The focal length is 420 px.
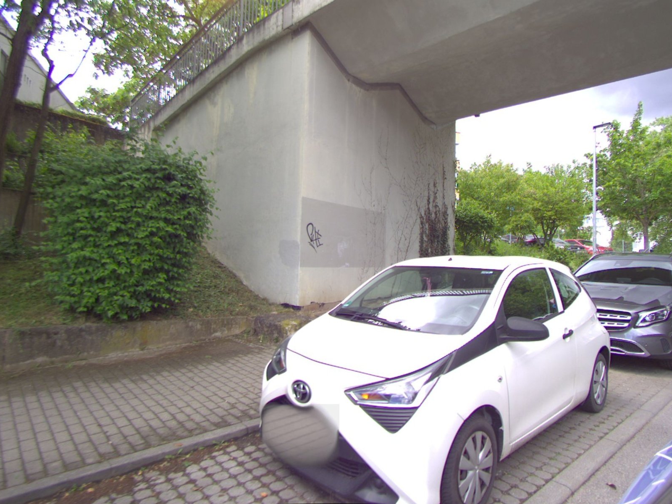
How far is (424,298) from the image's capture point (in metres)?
4.48

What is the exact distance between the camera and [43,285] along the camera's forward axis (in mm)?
5472

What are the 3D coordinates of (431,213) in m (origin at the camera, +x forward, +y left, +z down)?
(10.42, -2.41, -0.92)

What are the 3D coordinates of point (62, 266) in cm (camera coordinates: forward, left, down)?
(557, 365, 19)

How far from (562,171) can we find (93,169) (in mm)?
18139

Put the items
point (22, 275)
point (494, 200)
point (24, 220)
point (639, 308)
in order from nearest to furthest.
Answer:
1. point (639, 308)
2. point (22, 275)
3. point (24, 220)
4. point (494, 200)

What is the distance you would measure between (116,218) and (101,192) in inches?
13.8

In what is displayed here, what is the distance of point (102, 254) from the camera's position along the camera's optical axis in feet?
17.3

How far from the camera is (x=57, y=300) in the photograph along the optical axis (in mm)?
5633

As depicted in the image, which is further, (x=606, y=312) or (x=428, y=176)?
(x=428, y=176)

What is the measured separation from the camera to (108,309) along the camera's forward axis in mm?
5361

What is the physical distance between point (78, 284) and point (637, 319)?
704 cm

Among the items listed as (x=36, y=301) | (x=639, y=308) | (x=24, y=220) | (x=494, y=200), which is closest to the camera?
(x=639, y=308)

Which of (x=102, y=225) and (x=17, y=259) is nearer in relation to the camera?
(x=102, y=225)

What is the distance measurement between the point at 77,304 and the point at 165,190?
1810 millimetres

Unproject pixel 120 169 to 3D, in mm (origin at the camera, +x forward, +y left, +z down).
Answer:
(5553, 2874, -1069)

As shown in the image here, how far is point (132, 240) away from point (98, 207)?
1.82 ft

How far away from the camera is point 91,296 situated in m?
5.30

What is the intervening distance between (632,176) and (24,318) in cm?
3180

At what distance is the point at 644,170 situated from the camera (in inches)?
898

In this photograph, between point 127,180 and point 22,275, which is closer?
point 127,180

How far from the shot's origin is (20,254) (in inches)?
281

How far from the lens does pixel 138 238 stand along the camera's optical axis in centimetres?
547
